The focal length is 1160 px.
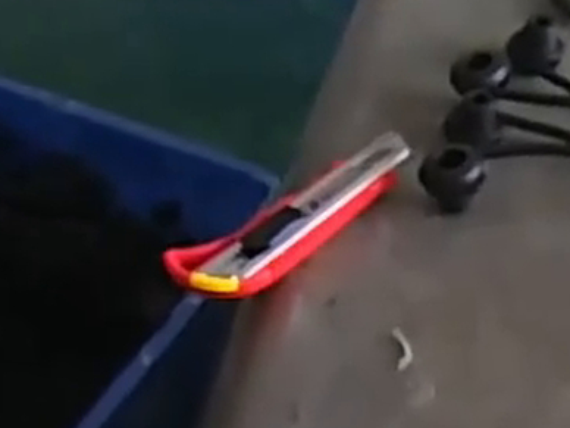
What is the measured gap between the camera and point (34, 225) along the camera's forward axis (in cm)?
133.0

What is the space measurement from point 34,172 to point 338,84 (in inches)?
29.13

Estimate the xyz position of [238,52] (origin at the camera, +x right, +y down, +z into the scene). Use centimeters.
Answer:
(-6.6, -23.2, 166.0)

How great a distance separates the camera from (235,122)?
1447 mm

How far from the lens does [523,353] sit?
557mm

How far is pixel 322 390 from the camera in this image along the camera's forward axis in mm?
541

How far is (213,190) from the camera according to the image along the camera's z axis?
1341mm

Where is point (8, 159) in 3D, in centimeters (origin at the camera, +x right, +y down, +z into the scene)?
(-32.6, -6.4, 138.1)

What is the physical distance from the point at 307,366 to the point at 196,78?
106.9 cm

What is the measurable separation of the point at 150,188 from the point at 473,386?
0.846 metres

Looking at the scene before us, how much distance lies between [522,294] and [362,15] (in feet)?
0.862

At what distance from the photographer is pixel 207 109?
148.9 cm

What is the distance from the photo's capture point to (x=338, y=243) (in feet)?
1.990

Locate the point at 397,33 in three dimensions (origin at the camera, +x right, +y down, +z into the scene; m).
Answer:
(0.073, -0.116, 0.741)

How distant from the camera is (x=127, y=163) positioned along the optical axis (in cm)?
135.5

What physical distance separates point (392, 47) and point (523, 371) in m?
0.258

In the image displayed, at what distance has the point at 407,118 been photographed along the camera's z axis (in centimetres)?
66.9
